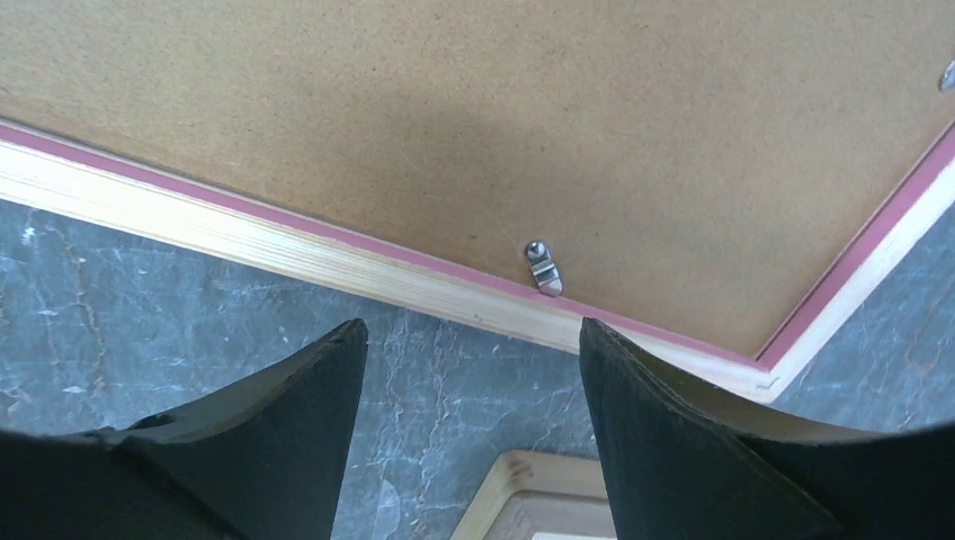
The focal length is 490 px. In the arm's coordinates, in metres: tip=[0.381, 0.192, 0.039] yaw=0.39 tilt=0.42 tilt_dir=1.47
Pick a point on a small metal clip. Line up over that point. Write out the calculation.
Small metal clip: pixel (545, 272)
Where the gripper would land: (460, 297)
Error right in the picture ≈ 0.029 m
Error up in the picture ≈ 0.005 m
Picture right, in the arm's axes = (cos(yaw), sin(yaw)) = (cos(0.39), sin(0.39)) = (0.925, 0.380)
Picture up, in the arm's axes = (-sin(yaw), cos(yaw)) = (-0.380, 0.925)
Move = error right * picture right + error up * picture up = 0.029 * (0.925, 0.380) + 0.005 * (-0.380, 0.925) = (0.025, 0.016) m
Goal = tip + move = (0.381, 0.192) + (0.025, 0.016) = (0.406, 0.208) m
Length of the move = sqrt(0.025^2 + 0.016^2) = 0.030 m
Already lined up (within 0.02 m)? 0.030 >= 0.02, so no
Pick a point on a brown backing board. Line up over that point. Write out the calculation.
Brown backing board: pixel (687, 137)
Where the gripper would land: (460, 297)
Error right in the picture ≈ 0.073 m
Error up in the picture ≈ 0.050 m
Picture right, in the arm's axes = (cos(yaw), sin(yaw)) = (cos(0.39), sin(0.39)) = (0.925, 0.380)
Picture up, in the arm's axes = (-sin(yaw), cos(yaw)) = (-0.380, 0.925)
Move = error right * picture right + error up * picture up = 0.073 * (0.925, 0.380) + 0.050 * (-0.380, 0.925) = (0.049, 0.074) m
Goal = tip + move = (0.381, 0.192) + (0.049, 0.074) = (0.430, 0.266) m
Length of the move = sqrt(0.049^2 + 0.074^2) = 0.089 m
Already lined up (within 0.02 m)? 0.089 >= 0.02, so no
